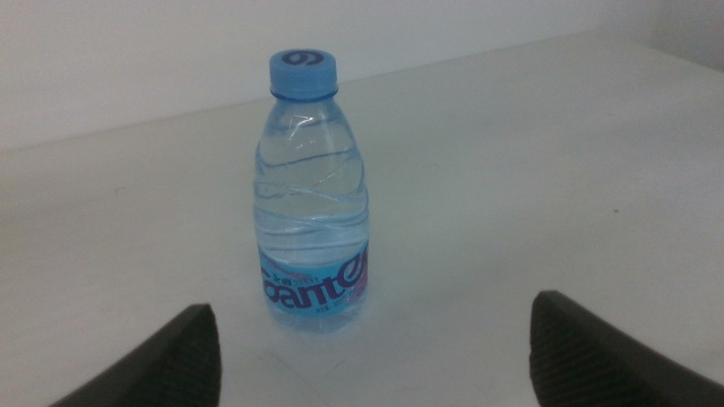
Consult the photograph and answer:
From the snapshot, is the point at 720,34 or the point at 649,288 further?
the point at 720,34

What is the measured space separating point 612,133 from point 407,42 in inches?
11.06

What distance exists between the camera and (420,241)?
0.394 meters

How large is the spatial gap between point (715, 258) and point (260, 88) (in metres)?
0.476

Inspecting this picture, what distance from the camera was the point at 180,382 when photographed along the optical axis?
0.314 feet

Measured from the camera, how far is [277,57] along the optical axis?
249 millimetres

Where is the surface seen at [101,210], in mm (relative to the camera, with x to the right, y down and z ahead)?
(-221, 6, 437)

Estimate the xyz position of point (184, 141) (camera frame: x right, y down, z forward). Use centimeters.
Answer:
(-18.5, -6.5, 53.8)

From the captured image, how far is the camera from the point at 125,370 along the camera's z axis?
3.41 inches

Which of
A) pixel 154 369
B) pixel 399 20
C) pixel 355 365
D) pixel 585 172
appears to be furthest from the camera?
pixel 399 20

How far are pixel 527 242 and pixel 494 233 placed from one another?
2.5 centimetres

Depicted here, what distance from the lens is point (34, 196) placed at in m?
0.456

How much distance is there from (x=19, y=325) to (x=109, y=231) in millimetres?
102

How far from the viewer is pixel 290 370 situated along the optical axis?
0.295m

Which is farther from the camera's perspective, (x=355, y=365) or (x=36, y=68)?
(x=36, y=68)

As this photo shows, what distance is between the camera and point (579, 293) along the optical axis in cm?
34.3

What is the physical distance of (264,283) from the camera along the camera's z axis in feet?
1.000

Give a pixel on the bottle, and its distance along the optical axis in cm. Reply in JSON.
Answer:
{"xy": [313, 192], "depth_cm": 25.6}
